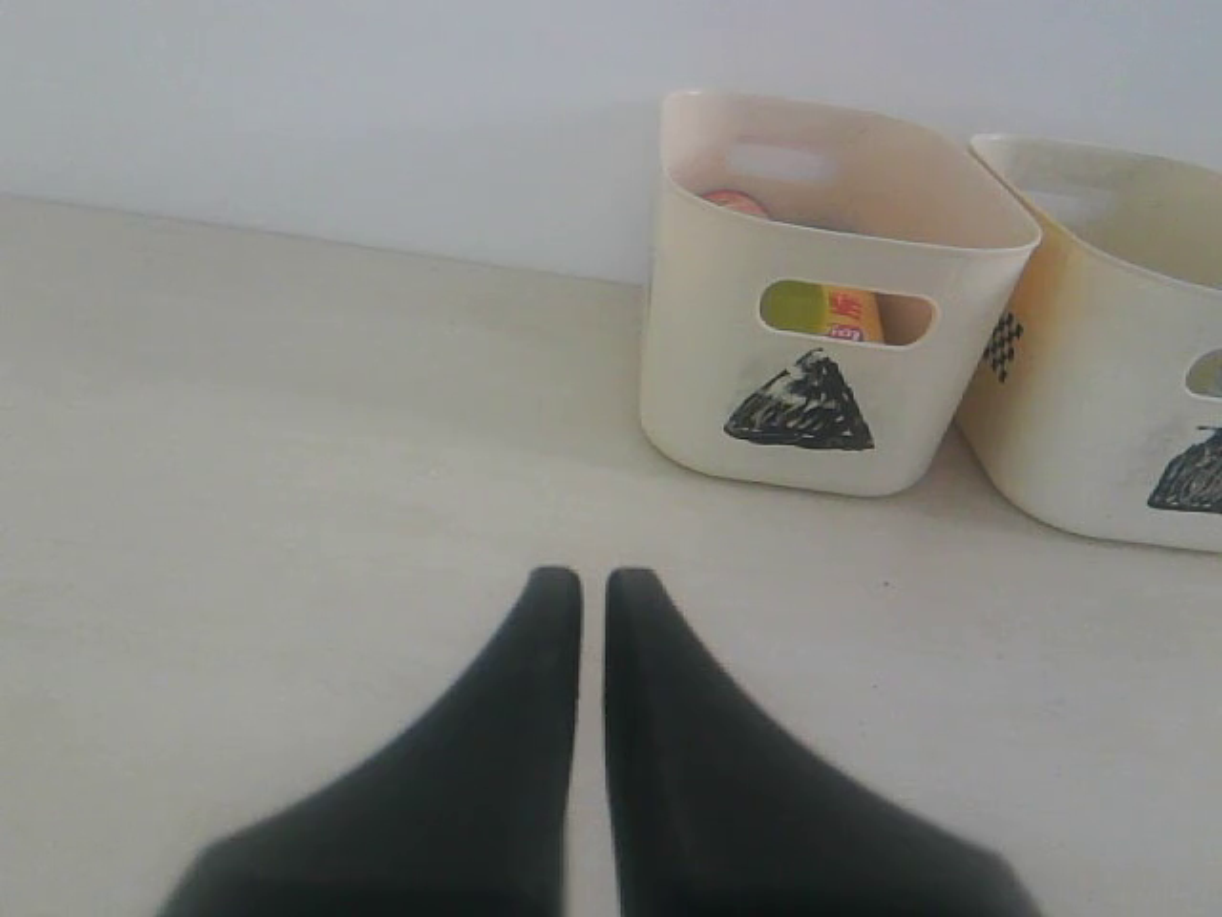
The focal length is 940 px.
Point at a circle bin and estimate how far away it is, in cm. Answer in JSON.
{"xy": [888, 211], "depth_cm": 60.2}
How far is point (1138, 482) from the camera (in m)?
0.448
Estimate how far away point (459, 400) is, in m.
0.517
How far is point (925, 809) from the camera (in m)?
0.326
